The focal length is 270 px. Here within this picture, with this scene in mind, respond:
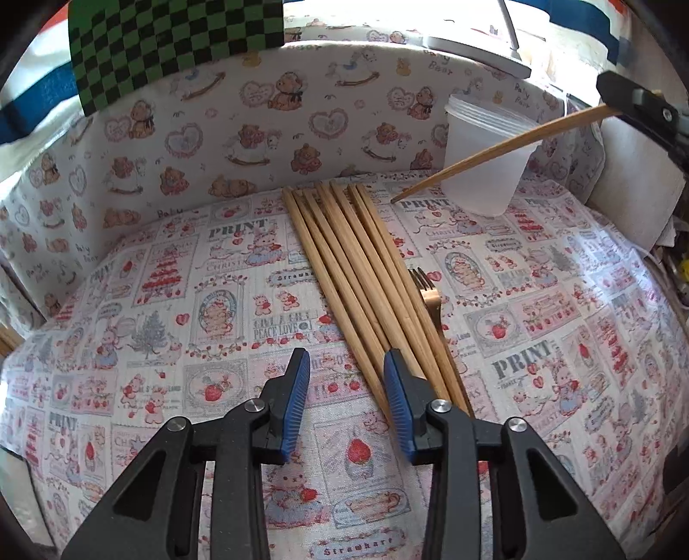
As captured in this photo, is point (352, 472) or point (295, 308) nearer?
point (352, 472)

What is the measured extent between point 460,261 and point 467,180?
0.086m

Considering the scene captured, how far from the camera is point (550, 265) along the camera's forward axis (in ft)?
0.614

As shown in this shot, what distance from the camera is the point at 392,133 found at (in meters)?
0.234

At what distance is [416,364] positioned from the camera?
0.427ft

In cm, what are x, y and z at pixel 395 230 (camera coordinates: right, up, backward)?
(4.3, 4.7, -21.0)

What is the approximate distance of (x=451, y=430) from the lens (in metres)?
0.065

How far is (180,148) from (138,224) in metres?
0.101

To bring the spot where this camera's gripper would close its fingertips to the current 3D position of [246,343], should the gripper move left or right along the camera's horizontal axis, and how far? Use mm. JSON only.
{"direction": "left", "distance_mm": 56}

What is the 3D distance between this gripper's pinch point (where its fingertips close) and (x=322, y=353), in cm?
1.7

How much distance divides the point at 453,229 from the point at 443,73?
0.539ft

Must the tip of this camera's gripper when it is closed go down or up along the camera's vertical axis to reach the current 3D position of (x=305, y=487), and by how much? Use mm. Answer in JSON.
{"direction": "down", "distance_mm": 59}

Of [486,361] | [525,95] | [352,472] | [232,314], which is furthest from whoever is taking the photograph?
[525,95]

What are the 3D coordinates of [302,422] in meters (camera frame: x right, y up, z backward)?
(-0.020, -0.067, -0.118)

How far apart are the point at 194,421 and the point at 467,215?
10.67 inches

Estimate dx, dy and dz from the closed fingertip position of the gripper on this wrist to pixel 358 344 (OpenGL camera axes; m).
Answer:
(0.009, 0.004, -0.010)

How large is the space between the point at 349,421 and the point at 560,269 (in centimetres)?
22.6

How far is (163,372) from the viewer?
130 mm

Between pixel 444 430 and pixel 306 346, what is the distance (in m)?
0.095

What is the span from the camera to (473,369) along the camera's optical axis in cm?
13.4

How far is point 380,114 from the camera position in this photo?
21.5 centimetres

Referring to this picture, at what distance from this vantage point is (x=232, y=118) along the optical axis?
7.01 inches

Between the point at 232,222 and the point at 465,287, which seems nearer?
the point at 465,287

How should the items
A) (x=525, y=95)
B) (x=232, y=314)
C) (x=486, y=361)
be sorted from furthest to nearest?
(x=525, y=95) → (x=232, y=314) → (x=486, y=361)

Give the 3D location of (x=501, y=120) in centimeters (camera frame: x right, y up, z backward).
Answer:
(12.5, 13.1, -14.9)

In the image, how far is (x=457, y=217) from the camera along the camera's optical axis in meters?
0.225
